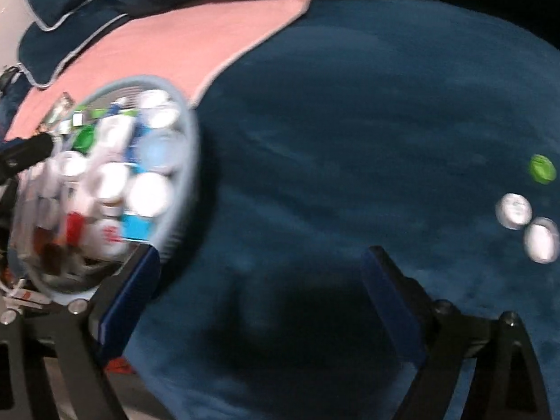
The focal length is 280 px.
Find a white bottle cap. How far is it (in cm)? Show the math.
Pixel: (149, 197)
Opposite edges: (140, 216), (160, 174)
Size in the image = sqrt((160 - 140)^2 + (216 - 174)^2) = 47 px
Real size: about 3.5 cm
Distance = focal length * real size / size in the image = 280 * 3.5 / 47 = 20.9 cm
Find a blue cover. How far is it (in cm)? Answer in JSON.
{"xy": [386, 122], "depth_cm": 24.4}
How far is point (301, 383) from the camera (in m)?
0.163
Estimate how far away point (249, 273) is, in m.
0.217
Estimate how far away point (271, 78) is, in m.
0.315
